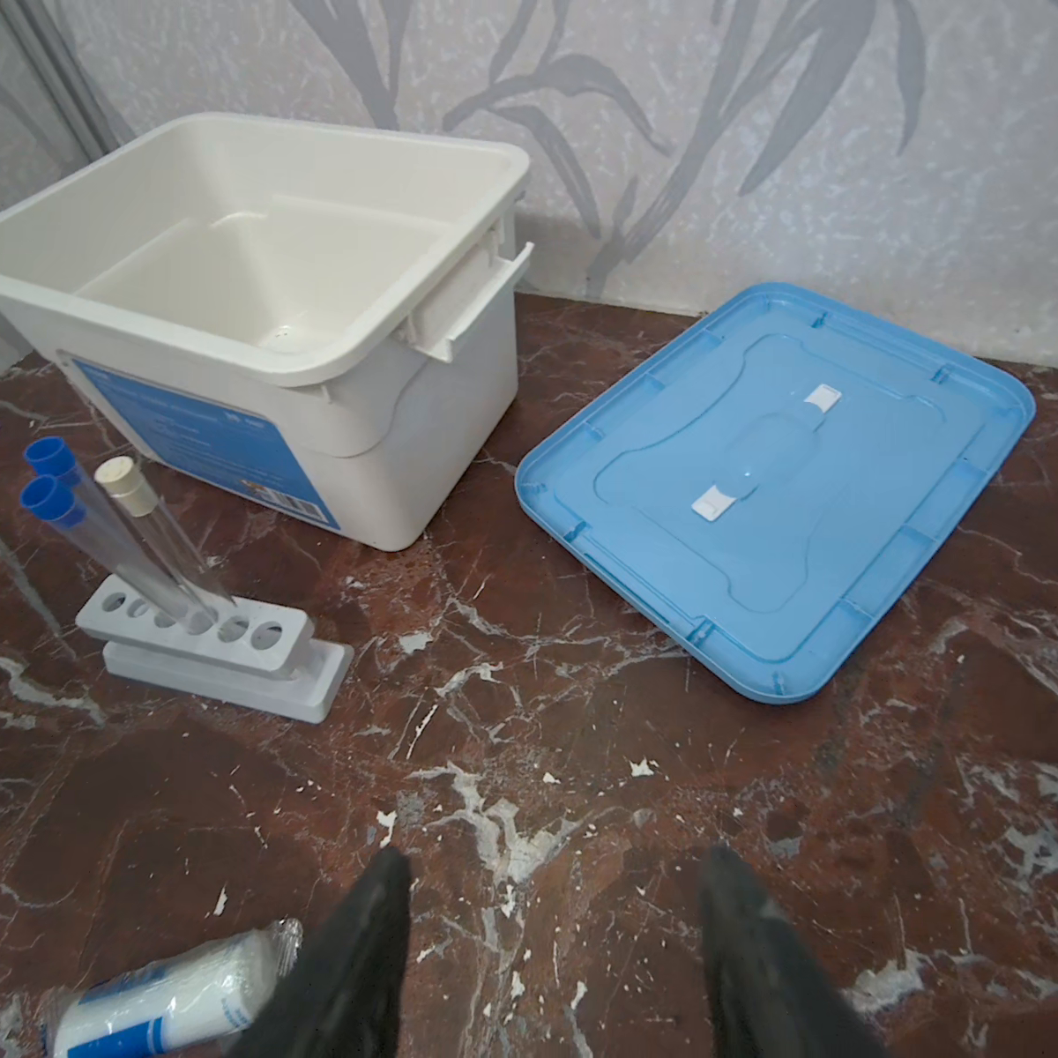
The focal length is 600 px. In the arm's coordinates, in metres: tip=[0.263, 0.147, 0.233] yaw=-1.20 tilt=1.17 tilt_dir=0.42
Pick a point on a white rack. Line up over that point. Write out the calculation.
White rack: pixel (234, 642)
Going straight down, the gripper lands at: (594, 1000)
Offset right in the image ≈ -0.191 m
Offset up in the image ≈ 0.152 m
Image right, in the arm's axes = (cos(yaw), sin(yaw)) = (cos(-1.20), sin(-1.20)) = (0.362, -0.932)
Image up, in the arm's axes = (-sin(yaw), cos(yaw)) = (0.932, 0.362)
Move = offset right × image right + offset up × image up = -0.191 × (0.362, -0.932) + 0.152 × (0.932, 0.362) = (0.073, 0.233) m
New position = tip + move = (0.263, 0.147) + (0.073, 0.233) = (0.336, 0.380) m
Distance to move = √(0.073² + 0.233²) = 0.244 m
Lined up before moving (within 0.02 m)? 0.244 ≥ 0.02, so no
